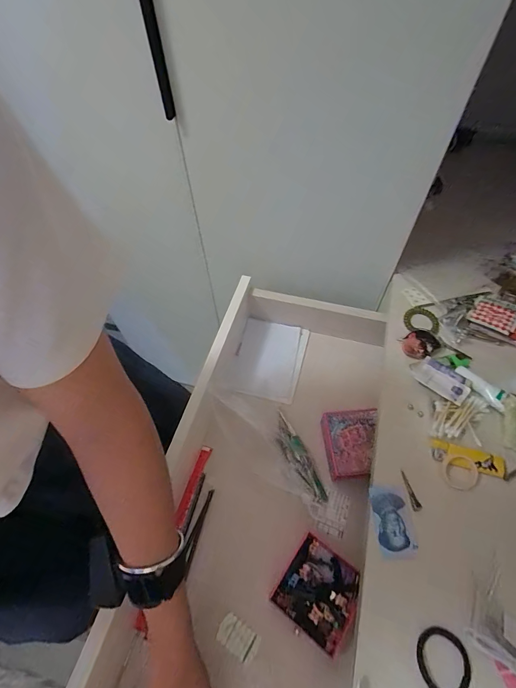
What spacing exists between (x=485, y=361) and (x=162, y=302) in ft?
1.855

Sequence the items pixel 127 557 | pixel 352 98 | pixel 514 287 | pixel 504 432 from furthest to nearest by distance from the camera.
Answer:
pixel 514 287
pixel 504 432
pixel 127 557
pixel 352 98

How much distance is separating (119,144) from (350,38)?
41.9 centimetres

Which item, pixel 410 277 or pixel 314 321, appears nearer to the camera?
pixel 410 277

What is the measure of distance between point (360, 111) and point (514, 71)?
0.363 metres

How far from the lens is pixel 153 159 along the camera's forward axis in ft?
1.576

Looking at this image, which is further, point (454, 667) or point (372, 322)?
point (372, 322)

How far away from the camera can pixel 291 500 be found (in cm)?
47.9

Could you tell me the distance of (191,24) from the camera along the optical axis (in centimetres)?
32.7

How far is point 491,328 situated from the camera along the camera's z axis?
0.501m

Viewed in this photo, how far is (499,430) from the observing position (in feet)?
1.365

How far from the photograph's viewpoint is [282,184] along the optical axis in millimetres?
403

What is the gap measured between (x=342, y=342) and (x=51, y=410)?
20.15 inches

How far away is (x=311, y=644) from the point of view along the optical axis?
387 millimetres

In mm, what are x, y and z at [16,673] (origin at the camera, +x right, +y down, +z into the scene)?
(-423, 578, 587)

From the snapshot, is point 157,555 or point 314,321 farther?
point 314,321

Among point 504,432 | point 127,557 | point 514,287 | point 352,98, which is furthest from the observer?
point 514,287

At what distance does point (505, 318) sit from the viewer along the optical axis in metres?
0.500

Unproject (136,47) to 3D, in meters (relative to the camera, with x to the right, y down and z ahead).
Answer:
(-0.139, -0.339, 0.383)

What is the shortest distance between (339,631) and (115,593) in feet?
0.860

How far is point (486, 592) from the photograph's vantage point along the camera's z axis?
33.4cm

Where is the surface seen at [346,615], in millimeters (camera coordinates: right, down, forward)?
(106, 325, 400)

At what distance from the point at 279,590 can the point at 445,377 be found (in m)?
0.343
